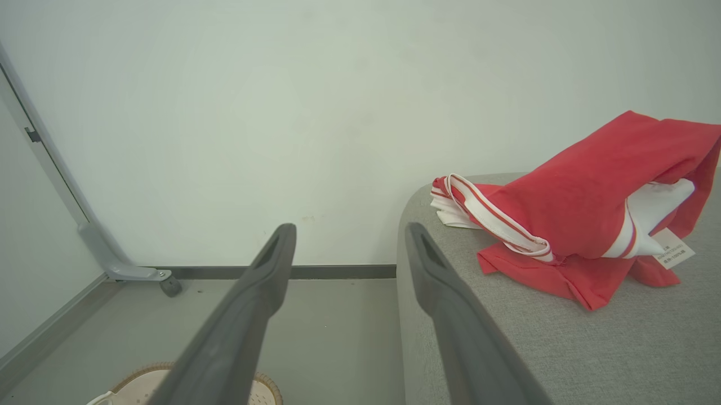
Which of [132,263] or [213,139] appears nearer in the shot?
[213,139]

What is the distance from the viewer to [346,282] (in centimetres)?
81.5

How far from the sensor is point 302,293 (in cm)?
79.1

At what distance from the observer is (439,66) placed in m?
0.516

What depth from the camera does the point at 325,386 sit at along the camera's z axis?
22.14 inches

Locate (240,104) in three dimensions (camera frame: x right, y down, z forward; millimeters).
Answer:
(-254, -250, 584)

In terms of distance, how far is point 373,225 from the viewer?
716 millimetres

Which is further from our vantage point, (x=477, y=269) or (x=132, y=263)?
(x=132, y=263)

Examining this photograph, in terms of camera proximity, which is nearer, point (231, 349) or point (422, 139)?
point (231, 349)

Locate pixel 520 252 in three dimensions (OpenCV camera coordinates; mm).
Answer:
(165, 32, 280)

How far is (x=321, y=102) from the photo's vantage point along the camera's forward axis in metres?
0.569

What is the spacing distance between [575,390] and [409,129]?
504 millimetres

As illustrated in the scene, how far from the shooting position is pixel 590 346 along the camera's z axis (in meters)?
0.224

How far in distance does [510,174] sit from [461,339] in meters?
0.599

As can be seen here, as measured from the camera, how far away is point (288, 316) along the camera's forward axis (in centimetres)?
72.3

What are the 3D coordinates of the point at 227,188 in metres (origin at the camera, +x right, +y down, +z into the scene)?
(-0.336, -0.085, 0.695)

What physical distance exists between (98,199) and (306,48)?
72.3 centimetres

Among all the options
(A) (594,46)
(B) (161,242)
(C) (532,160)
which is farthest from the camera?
(B) (161,242)

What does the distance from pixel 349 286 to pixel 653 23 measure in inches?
33.25

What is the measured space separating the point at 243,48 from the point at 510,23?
0.493 metres

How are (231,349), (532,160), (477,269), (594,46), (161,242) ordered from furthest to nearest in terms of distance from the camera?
1. (161,242)
2. (532,160)
3. (594,46)
4. (477,269)
5. (231,349)

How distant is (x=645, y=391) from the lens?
0.616ft

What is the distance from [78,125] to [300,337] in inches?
29.35
